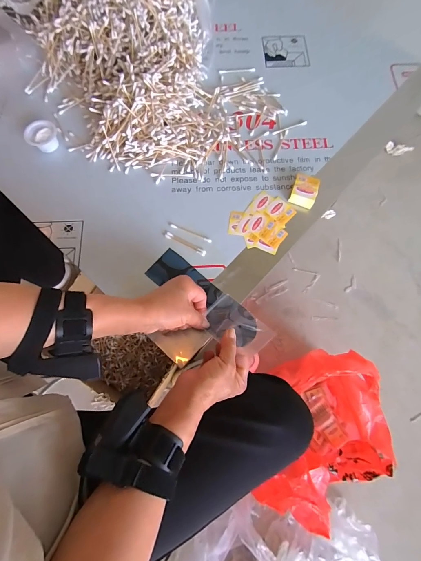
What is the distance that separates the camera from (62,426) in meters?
0.310

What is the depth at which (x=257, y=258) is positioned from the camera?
460 mm

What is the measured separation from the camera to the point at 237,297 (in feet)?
1.448

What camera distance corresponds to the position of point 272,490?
55.0cm

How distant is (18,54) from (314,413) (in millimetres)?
1054

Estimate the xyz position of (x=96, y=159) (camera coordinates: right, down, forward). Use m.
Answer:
(-0.203, -0.217, 0.507)

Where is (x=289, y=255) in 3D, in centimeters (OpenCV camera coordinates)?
(26.3, -8.5, 94.9)

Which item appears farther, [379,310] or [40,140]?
[379,310]

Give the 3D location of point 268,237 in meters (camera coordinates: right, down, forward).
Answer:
(0.096, -0.072, 0.472)

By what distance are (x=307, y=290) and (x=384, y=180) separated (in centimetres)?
50.5

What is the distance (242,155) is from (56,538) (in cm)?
56.7

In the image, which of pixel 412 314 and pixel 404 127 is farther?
pixel 404 127

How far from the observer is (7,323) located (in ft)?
0.874

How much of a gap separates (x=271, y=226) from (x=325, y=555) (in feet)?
2.194

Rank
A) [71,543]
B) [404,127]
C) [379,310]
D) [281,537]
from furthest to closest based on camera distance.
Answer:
[404,127] → [379,310] → [281,537] → [71,543]

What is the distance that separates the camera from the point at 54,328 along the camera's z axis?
0.296 m

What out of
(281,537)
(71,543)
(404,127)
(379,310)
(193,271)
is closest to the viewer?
(71,543)

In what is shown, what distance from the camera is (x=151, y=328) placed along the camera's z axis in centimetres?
35.9

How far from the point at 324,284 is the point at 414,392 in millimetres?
404

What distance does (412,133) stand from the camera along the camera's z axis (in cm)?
109.1

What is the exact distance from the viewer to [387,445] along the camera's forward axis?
2.081 feet

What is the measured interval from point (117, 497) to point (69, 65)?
2.343 ft
